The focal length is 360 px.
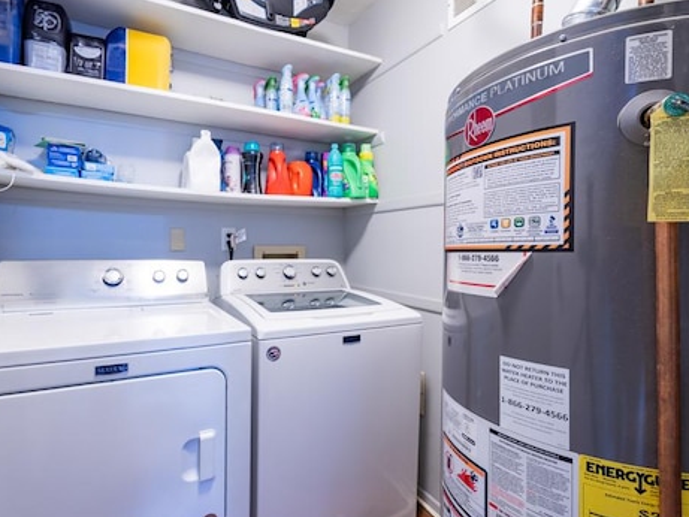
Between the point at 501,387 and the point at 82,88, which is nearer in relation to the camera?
the point at 501,387

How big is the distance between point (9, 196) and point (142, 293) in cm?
79

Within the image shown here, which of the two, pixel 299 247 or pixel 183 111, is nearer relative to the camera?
pixel 183 111

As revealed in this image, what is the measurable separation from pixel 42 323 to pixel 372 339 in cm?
120

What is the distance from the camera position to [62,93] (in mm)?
1446

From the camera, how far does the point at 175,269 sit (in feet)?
5.18

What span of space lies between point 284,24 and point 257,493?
2095mm

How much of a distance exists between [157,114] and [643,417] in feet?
6.74

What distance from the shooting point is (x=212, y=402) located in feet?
3.63

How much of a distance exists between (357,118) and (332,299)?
1.23 meters

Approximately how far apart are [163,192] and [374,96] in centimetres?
134

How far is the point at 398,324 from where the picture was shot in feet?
5.04

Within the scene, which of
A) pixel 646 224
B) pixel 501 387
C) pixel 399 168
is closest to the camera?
pixel 646 224

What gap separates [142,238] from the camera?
179 cm

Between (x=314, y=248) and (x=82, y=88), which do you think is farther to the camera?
(x=314, y=248)

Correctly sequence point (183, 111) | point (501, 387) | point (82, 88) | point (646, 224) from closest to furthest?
point (646, 224) → point (501, 387) → point (82, 88) → point (183, 111)

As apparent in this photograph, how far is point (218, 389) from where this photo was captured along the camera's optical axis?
1.12 metres

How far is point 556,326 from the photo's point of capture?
2.21 ft

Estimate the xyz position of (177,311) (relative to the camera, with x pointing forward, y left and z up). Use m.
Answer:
(1.43, 0.71, -0.22)

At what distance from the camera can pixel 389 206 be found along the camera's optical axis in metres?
2.06

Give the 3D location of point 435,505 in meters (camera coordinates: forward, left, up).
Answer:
(1.78, -0.41, -1.17)

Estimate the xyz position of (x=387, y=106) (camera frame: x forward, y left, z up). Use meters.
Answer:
(2.09, -0.22, 0.85)

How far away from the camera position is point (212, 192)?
1.71m
